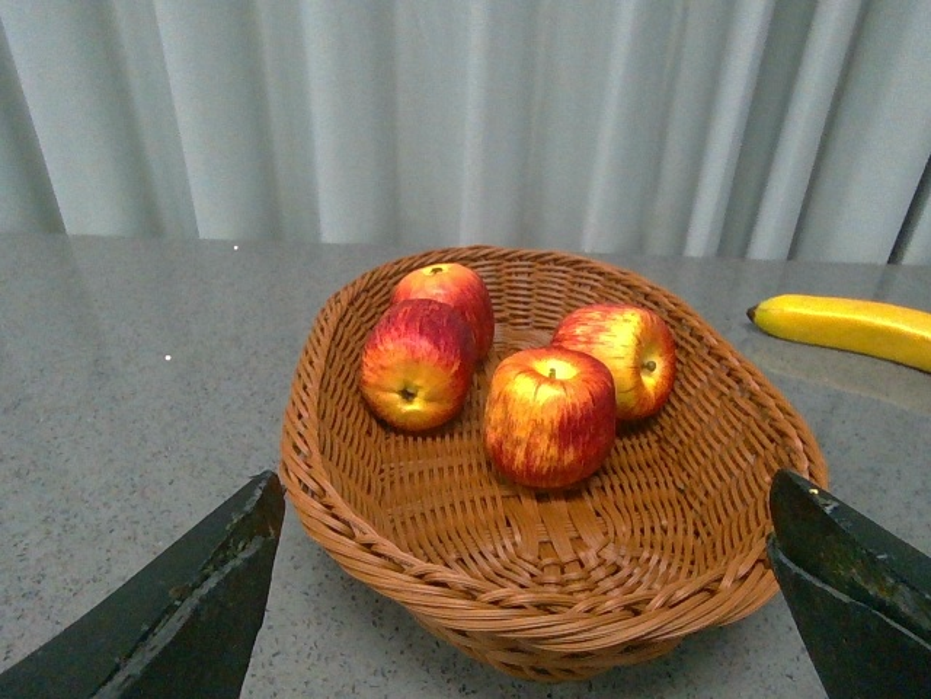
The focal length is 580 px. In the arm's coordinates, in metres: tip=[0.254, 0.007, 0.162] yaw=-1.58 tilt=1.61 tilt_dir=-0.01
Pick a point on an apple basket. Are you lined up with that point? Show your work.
Apple basket: at (573, 583)
Where the gripper would land if lowered vertically: below the image
Error right in the image ≈ 0.043 m
Error up in the image ≈ 0.097 m
Image right, in the arm's axes = (cos(yaw), sin(yaw)) = (cos(-1.58), sin(-1.58)) = (-0.009, -1.000)
Image up, in the arm's axes = (-sin(yaw), cos(yaw)) = (1.000, -0.009)
Move = error right × image right + error up × image up = 0.043 × (-0.009, -1.000) + 0.097 × (1.000, -0.009) = (0.097, -0.044) m
Goal = tip + move = (0.254, 0.007) + (0.097, -0.044) = (0.351, -0.037) m
Length of the move = √(0.097² + (-0.044)²) = 0.107 m
Lined up (within 0.02 m)? 0.107 ≥ 0.02, so no
